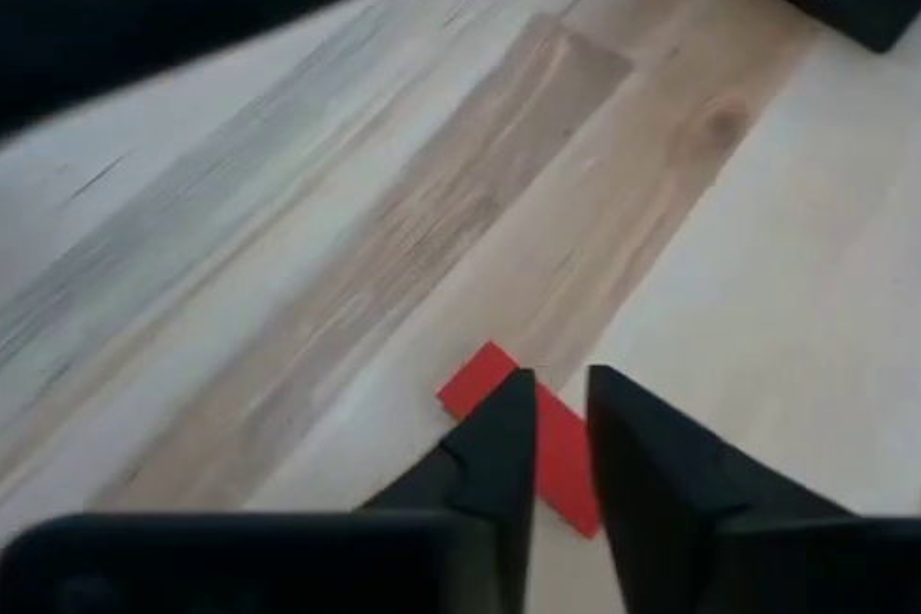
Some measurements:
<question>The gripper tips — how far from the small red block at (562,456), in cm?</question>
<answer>4.9 centimeters.</answer>
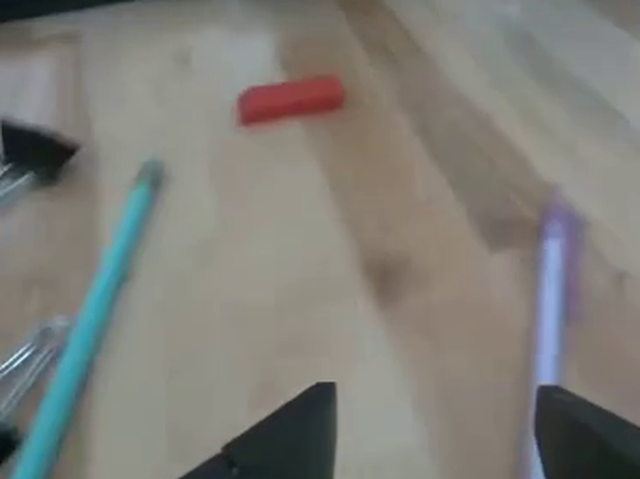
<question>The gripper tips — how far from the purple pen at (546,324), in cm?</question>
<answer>7.0 centimeters.</answer>
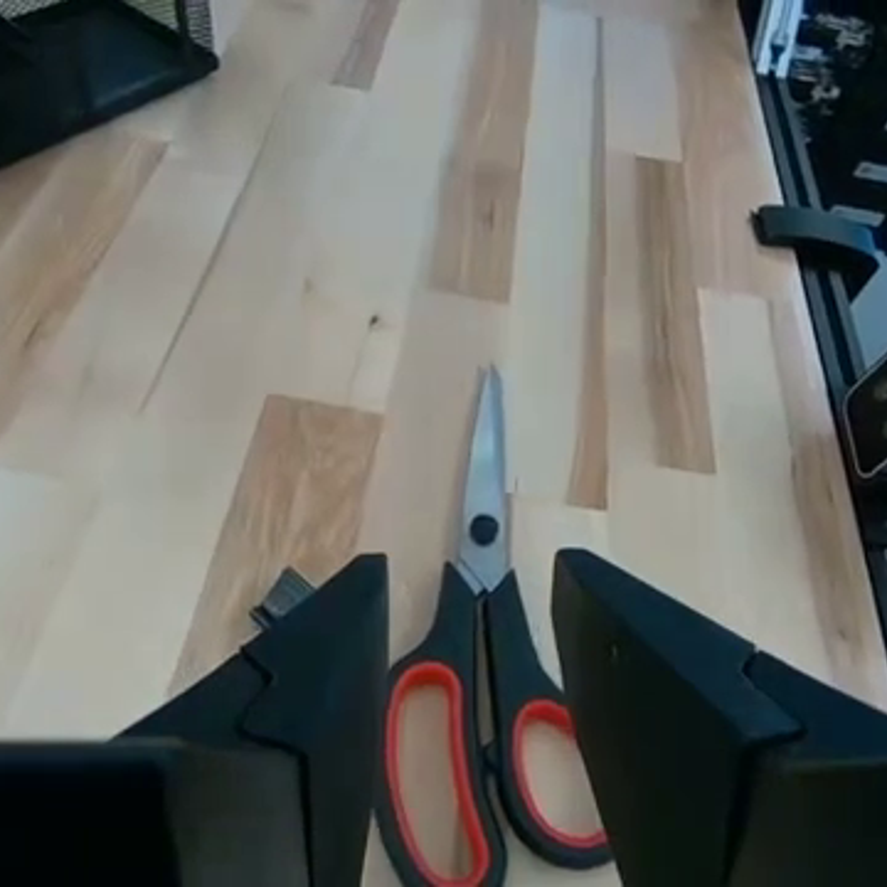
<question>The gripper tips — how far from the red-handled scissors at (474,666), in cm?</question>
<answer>15.1 centimeters.</answer>
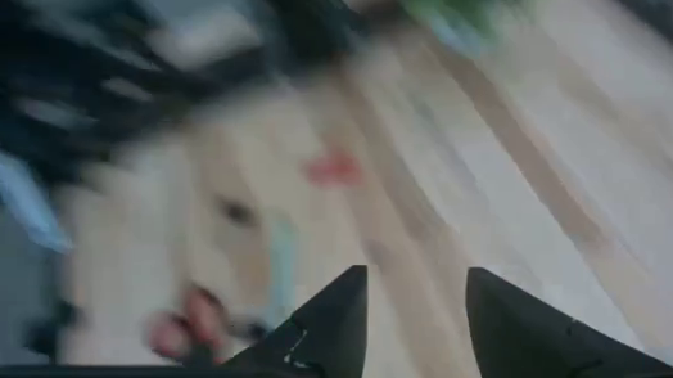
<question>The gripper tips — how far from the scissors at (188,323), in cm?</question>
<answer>36.8 centimeters.</answer>
